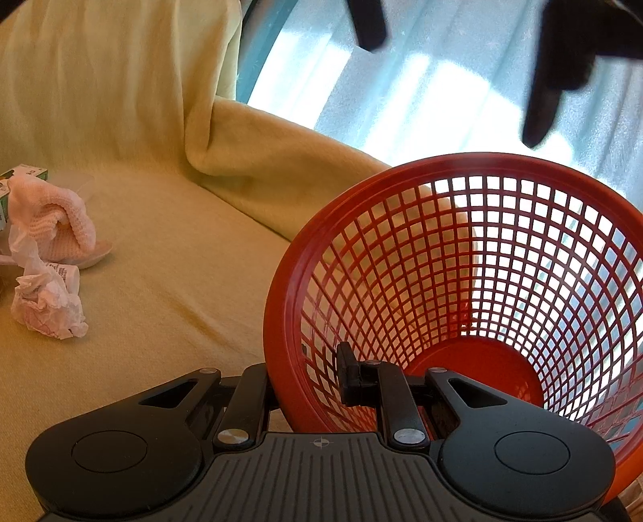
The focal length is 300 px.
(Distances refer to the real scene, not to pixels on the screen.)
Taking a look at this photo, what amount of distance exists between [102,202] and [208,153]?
199 mm

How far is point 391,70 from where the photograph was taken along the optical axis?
50.6cm

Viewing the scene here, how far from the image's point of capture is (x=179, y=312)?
24.4cm

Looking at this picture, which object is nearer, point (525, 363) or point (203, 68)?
point (525, 363)

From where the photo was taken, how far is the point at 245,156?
46.1 cm

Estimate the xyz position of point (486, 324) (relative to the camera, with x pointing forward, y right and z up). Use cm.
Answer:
(19.8, 12.2, -3.6)

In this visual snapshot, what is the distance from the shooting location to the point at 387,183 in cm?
15.0

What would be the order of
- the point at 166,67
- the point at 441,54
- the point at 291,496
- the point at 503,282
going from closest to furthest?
the point at 291,496 < the point at 503,282 < the point at 166,67 < the point at 441,54

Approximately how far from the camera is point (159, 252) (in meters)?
0.301

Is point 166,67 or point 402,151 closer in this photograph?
point 166,67

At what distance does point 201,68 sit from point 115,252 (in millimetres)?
382

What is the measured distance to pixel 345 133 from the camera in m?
0.578

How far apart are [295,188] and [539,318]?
39.1cm

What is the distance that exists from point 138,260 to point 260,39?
625mm

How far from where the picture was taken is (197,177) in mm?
487

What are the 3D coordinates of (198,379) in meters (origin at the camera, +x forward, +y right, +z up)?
(0.081, -0.037, -0.031)

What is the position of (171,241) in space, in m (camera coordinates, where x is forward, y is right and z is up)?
(0.331, -0.182, 0.042)

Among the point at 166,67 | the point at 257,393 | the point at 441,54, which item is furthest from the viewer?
the point at 441,54

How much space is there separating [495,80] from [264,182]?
0.518 metres

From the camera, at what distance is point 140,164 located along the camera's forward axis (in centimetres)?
39.4

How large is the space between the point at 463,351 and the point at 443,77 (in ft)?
1.839

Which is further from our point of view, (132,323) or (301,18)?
(301,18)

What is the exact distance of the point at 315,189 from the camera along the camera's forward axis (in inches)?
17.83
